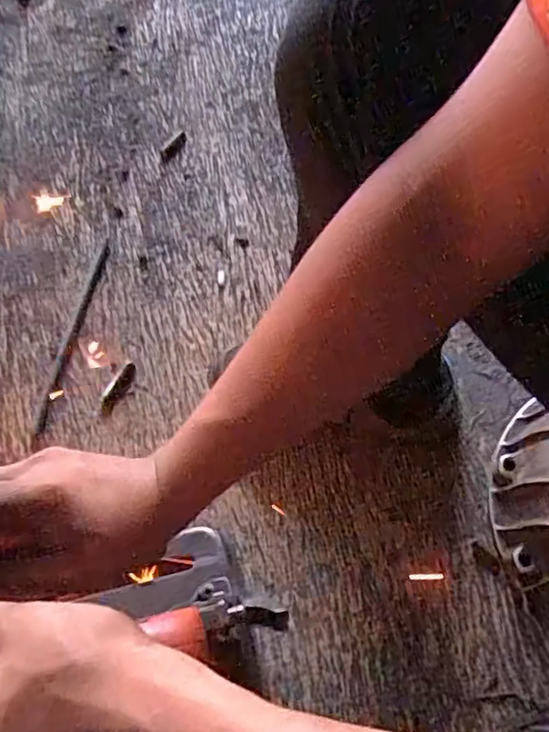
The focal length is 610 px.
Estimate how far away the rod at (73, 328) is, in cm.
76.6
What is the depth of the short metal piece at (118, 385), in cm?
73.9
